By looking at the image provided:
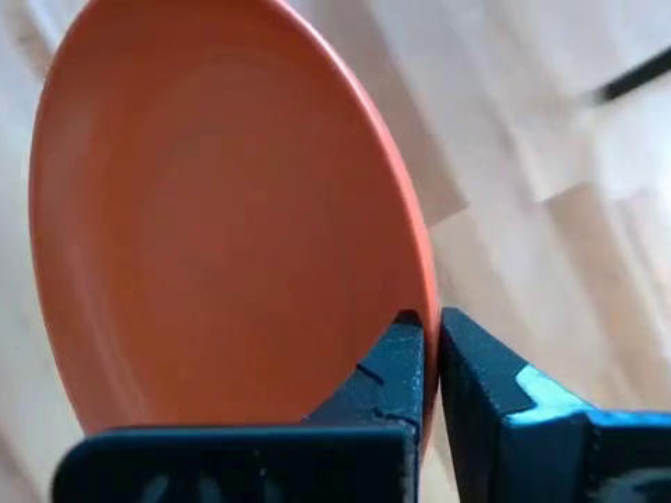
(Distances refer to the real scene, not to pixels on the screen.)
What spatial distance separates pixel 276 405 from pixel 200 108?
102mm

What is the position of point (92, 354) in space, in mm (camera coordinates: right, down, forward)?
(-96, 41, 193)

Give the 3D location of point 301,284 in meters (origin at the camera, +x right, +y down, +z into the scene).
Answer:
(-0.010, 0.010, 0.146)

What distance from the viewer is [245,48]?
5.28 inches

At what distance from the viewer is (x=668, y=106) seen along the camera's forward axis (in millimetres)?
270

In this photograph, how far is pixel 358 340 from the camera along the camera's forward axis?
0.439 ft

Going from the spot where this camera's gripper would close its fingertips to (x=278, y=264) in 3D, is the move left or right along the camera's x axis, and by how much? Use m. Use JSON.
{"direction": "left", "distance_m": 0.041}

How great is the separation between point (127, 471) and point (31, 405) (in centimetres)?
30.5

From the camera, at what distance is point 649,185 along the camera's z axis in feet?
0.895

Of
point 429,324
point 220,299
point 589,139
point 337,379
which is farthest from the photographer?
point 589,139

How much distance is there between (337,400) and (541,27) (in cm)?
29.1

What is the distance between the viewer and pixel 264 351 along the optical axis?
15.9cm

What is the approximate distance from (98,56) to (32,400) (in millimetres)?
220

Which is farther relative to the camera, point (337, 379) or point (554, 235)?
point (554, 235)

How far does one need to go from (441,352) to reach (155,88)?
131 millimetres

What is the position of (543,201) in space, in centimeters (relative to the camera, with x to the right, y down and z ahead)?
(13.2, -3.2, 27.5)

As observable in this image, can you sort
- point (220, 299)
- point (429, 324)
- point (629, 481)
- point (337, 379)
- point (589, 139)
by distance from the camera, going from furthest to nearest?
point (589, 139)
point (220, 299)
point (337, 379)
point (429, 324)
point (629, 481)

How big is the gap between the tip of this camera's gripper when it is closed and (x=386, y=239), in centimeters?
2.6

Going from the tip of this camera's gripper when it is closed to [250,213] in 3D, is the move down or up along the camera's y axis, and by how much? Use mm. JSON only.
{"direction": "up", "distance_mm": 31}

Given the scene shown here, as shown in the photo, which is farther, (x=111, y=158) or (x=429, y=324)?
(x=111, y=158)

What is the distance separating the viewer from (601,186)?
0.274 m

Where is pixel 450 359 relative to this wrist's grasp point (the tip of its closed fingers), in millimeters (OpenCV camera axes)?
(-2, 1, -25)

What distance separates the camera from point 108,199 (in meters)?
0.184

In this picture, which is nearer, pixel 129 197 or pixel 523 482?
pixel 523 482

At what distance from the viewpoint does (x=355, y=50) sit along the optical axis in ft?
0.897

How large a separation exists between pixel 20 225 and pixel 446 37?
10.86 inches

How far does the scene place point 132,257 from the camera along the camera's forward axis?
0.185 m
